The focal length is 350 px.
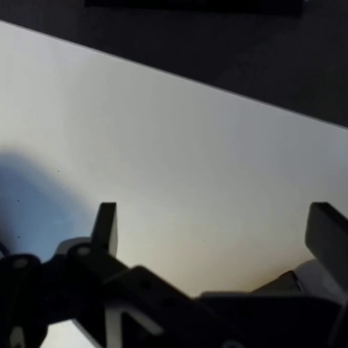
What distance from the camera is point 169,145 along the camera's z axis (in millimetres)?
472

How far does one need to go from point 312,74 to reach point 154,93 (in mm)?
193

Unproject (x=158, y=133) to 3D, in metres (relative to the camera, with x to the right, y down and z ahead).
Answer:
(-0.021, -0.053, 0.468)

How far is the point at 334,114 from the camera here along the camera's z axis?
1.481 feet

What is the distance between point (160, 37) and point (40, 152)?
22.8cm

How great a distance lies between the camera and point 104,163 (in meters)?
0.487

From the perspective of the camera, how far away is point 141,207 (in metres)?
0.503

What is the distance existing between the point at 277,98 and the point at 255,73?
0.042 m

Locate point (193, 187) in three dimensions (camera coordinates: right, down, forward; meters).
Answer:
(0.026, 0.019, 0.487)

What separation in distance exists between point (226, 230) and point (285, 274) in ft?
0.332

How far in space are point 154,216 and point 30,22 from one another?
1.021 feet

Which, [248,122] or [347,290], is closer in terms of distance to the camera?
[347,290]

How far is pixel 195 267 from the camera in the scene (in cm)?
52.5

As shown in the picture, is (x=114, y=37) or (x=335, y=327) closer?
(x=335, y=327)

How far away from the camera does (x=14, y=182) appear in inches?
20.04

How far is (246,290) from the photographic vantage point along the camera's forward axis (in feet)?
1.728

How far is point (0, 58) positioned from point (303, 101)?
0.394 m

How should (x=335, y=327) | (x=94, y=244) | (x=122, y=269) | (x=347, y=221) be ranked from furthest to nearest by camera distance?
(x=347, y=221) > (x=94, y=244) > (x=122, y=269) > (x=335, y=327)

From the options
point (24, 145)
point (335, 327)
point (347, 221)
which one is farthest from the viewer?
point (24, 145)

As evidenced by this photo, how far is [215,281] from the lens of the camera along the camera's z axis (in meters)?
0.529

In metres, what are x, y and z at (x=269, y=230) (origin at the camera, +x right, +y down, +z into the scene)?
(0.128, 0.078, 0.495)

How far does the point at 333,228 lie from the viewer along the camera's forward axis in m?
0.144
